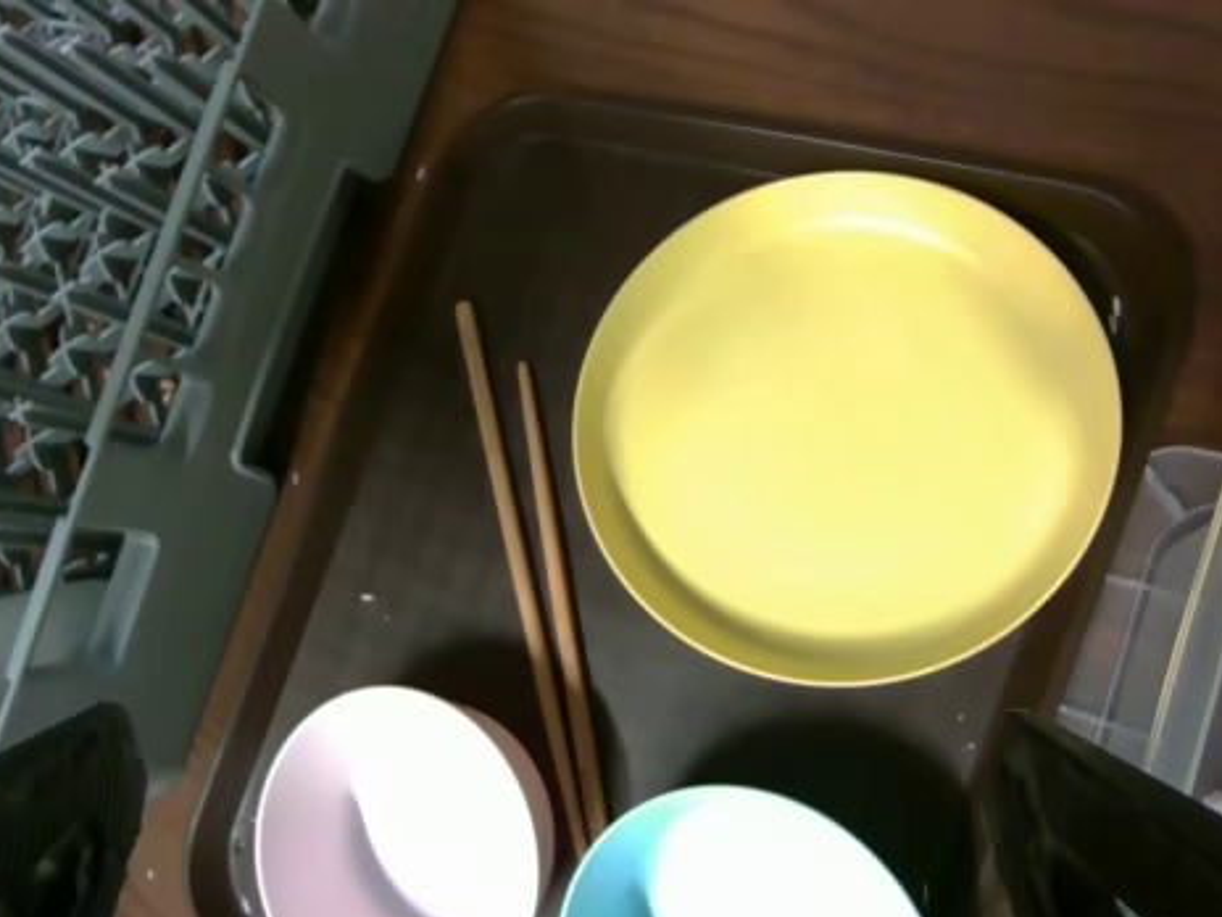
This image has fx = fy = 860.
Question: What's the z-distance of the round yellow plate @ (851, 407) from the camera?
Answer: 31.7cm

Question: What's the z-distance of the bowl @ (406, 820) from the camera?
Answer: 35.3cm

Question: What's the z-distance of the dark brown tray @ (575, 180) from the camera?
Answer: 37.8cm

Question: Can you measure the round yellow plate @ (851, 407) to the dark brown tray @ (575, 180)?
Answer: 15.8cm

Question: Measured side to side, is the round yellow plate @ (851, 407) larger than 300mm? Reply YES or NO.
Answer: NO

